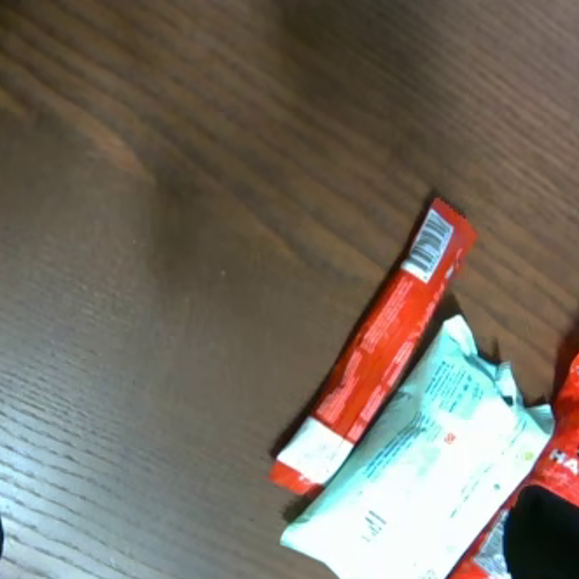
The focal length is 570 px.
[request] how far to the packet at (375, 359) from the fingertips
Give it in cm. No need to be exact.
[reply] roughly 18cm
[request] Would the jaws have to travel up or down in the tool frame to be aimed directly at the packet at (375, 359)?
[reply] down
